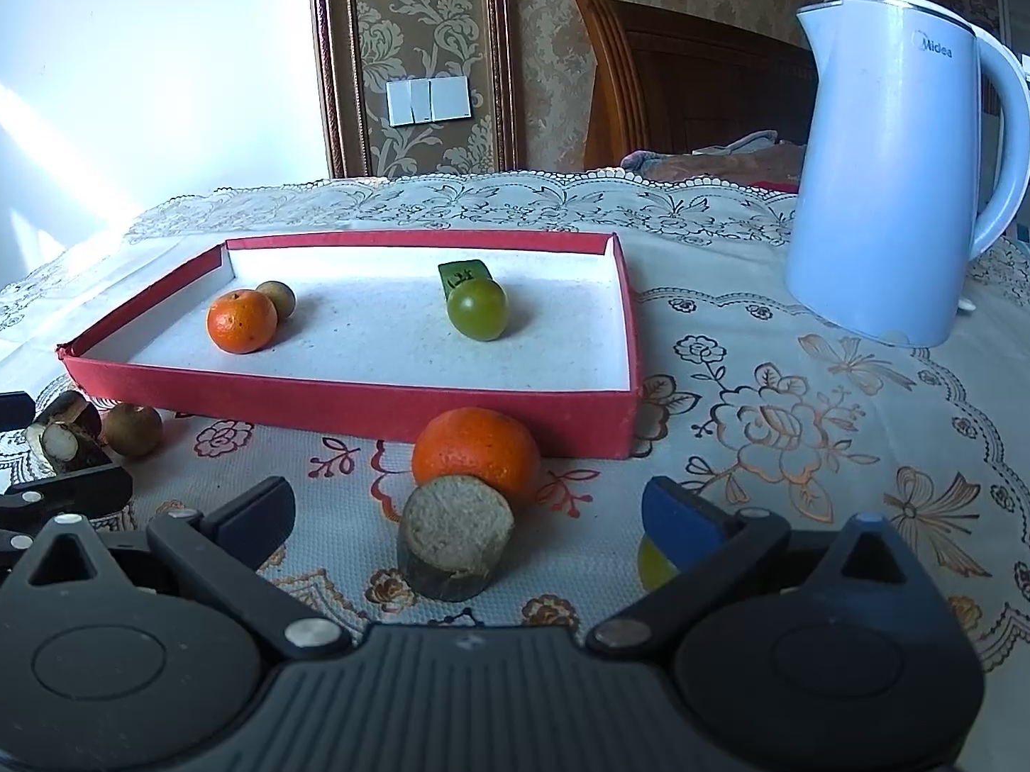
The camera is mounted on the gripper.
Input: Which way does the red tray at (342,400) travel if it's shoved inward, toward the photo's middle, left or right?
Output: Right
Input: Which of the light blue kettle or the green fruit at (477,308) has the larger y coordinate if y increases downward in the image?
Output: The green fruit
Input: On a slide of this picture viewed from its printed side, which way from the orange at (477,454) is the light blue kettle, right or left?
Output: Right
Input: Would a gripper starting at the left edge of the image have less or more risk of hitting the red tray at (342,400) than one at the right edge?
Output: More
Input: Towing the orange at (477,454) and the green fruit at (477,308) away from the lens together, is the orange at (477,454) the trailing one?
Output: Yes
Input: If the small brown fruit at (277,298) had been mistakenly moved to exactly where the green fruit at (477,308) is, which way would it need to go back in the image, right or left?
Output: Left
